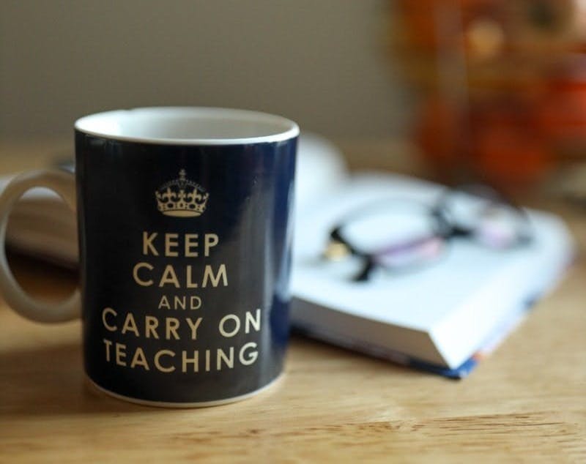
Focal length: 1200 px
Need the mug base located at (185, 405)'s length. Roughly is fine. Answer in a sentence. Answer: The real-world length of the mug base located at (185, 405) comes to approximately 8 centimeters.
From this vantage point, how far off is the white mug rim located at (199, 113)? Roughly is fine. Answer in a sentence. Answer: From where the picture was taken, the white mug rim located at (199, 113) is about 51 centimeters away.
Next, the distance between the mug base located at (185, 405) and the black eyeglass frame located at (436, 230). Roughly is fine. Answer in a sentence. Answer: The mug base located at (185, 405) and the black eyeglass frame located at (436, 230) are 23 centimeters apart.
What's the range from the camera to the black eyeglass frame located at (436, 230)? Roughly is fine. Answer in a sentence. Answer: The black eyeglass frame located at (436, 230) lies at roughly 64 centimeters from the camera.
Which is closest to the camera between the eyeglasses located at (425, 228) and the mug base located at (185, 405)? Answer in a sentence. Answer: In the comparison between the eyeglasses located at (425, 228) and the mug base located at (185, 405), the closer to the camera is the mug base.
